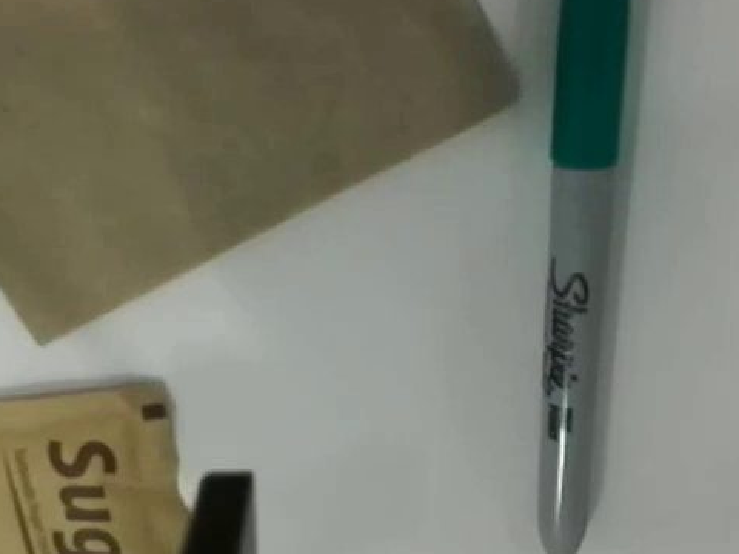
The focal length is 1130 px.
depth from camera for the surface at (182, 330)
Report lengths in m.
About 0.225 m

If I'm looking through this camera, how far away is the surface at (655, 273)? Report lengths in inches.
About 9.0 in

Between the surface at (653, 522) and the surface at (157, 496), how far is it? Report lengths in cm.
About 10.8 cm

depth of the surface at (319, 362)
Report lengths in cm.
About 22.9 cm

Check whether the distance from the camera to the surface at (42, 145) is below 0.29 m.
Yes

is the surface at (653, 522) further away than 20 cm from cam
Yes

